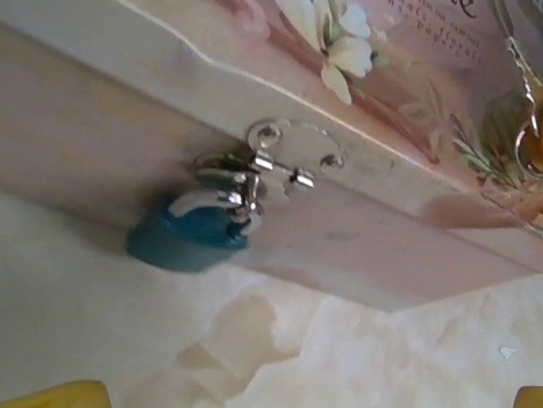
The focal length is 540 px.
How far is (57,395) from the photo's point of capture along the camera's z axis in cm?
8.6

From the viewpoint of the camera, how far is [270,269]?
182 millimetres

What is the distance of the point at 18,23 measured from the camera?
87 mm

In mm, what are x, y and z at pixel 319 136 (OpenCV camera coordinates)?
(10, -13, 106)

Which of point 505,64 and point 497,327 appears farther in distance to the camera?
point 497,327

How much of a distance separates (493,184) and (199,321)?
0.10 meters

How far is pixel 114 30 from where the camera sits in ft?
0.28

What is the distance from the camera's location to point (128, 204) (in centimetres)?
14.5

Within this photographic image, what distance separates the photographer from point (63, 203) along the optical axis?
14.8 cm

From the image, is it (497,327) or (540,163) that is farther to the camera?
(497,327)

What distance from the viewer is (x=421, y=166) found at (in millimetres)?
115

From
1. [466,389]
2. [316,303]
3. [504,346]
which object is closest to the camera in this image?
[316,303]

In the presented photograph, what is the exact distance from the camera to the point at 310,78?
103mm

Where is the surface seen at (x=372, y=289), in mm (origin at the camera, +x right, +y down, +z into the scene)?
(37, 31, 192)

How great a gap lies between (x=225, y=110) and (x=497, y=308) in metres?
0.22

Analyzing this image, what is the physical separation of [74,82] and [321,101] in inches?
1.81

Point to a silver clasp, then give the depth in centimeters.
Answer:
(274,157), 11.1 centimeters

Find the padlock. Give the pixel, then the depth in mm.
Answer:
[187, 242], 132 mm
